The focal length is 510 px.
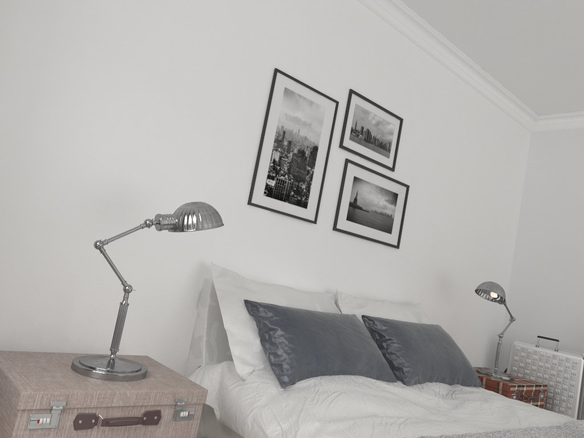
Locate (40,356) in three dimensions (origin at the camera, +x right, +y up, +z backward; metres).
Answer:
(-0.94, -0.52, -1.90)

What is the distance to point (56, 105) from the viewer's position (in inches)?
85.1

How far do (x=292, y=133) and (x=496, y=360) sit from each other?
7.84ft

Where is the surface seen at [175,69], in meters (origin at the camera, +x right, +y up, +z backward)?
(-0.58, 0.75, -2.52)

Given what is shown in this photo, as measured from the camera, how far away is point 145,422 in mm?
1724

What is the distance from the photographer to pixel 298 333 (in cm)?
236

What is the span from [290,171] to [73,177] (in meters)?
1.25

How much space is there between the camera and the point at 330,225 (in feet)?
10.8

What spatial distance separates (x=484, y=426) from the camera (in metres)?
2.37

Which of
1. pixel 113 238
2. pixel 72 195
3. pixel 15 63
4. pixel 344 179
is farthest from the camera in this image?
pixel 344 179

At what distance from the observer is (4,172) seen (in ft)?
6.70

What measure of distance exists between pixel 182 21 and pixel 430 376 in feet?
7.70

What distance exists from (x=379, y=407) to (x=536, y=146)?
3.92m

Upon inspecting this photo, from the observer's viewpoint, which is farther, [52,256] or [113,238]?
[52,256]

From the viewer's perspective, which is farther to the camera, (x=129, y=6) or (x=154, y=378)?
(x=129, y=6)

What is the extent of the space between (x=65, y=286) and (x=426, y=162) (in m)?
2.80

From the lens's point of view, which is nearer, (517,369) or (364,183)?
(364,183)

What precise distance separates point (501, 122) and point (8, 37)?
13.5ft

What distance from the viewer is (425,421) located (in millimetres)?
2055

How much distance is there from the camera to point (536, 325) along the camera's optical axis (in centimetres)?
473

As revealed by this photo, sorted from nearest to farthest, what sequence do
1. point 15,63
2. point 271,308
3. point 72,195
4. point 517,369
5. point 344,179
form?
point 15,63 < point 72,195 < point 271,308 < point 344,179 < point 517,369

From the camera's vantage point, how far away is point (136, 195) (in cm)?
241

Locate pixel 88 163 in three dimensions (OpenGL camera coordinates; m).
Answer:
(-0.91, 0.25, -2.26)
